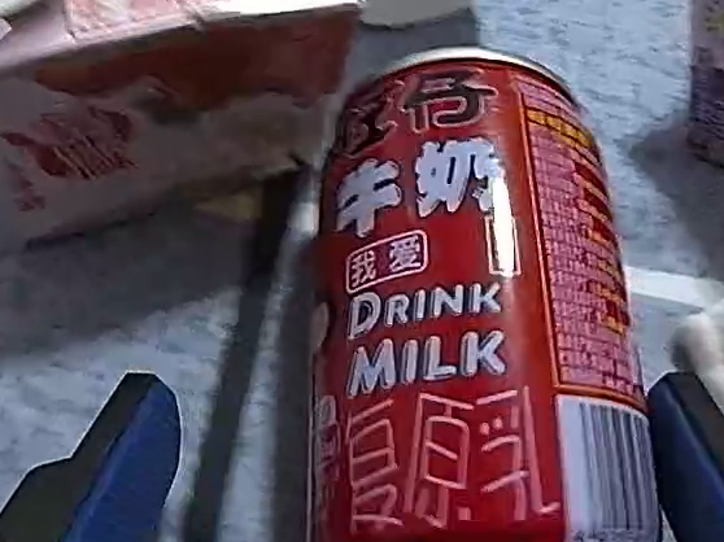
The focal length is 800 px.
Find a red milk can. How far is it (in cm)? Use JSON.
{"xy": [472, 329], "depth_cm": 9.9}
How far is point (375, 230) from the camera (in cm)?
11.2
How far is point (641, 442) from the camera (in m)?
0.098
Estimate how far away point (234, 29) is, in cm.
12.7
